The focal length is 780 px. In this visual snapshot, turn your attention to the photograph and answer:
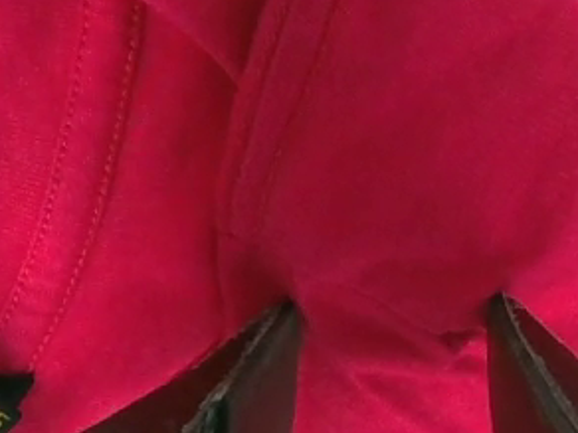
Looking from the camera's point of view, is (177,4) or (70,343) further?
(70,343)

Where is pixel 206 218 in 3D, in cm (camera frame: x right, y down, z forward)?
(-1.4, 0.0, 14.1)

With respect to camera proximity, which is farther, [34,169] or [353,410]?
[353,410]

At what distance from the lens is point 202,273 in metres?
0.143

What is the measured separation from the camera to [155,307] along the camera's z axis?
0.472 ft

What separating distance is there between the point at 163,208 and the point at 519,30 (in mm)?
70

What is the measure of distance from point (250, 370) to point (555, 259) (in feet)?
0.235

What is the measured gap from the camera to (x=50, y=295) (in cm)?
14.2

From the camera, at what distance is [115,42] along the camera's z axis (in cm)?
12.8

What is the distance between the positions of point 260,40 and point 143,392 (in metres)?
0.069

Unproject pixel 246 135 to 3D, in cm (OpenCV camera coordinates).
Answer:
(-0.7, -1.4, 13.2)

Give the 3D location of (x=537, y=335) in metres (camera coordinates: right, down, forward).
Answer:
(0.039, 0.019, 0.119)

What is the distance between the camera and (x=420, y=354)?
0.500 ft

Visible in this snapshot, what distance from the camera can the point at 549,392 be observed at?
9.4 cm

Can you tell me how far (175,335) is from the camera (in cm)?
14.6

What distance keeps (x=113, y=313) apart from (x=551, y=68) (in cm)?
9.1

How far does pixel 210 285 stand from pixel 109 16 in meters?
0.049

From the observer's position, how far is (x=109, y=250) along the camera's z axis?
14.0cm

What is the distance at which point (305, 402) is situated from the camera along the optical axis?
155mm

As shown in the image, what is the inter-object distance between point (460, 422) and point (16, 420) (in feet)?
0.285

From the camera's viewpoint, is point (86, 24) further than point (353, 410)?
No
